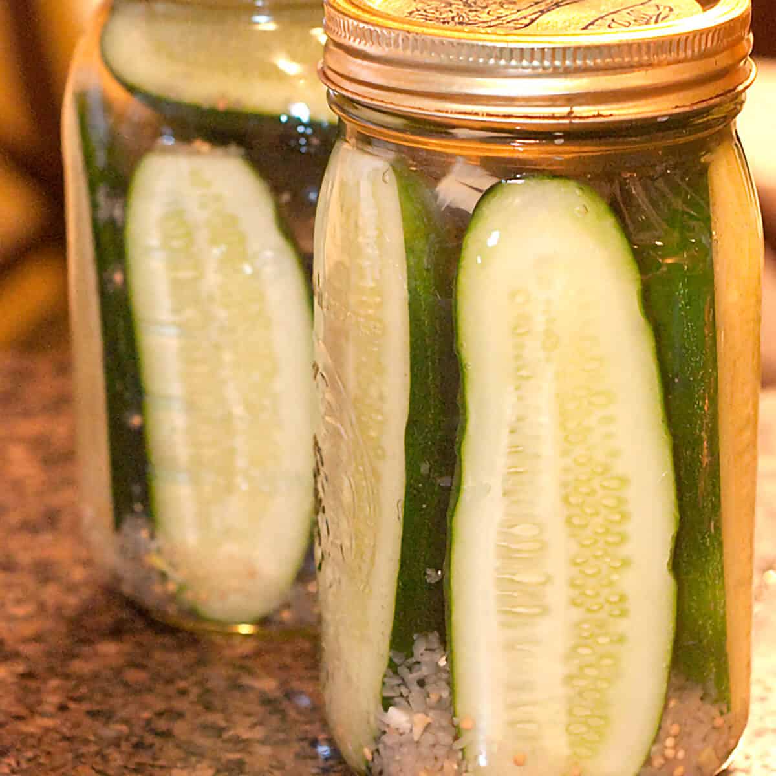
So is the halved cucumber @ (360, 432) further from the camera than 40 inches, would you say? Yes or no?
no
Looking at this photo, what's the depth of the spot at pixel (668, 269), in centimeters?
Approximately 39.6 centimeters.
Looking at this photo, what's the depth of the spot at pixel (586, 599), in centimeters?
It's roughly 40.8 centimeters from the lens.
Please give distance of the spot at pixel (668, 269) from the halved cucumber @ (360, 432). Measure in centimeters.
That's roughly 7.3 centimeters.
